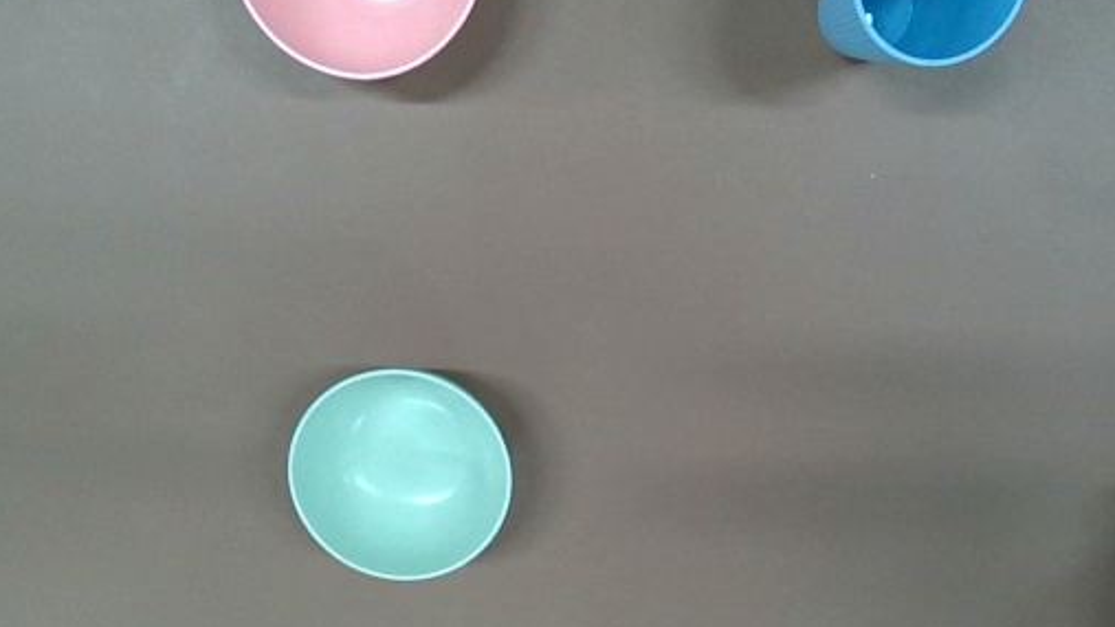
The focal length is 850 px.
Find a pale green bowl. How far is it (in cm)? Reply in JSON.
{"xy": [401, 460], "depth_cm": 56.1}
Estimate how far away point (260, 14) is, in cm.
45.4
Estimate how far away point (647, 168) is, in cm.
51.7
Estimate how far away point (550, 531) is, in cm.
57.6
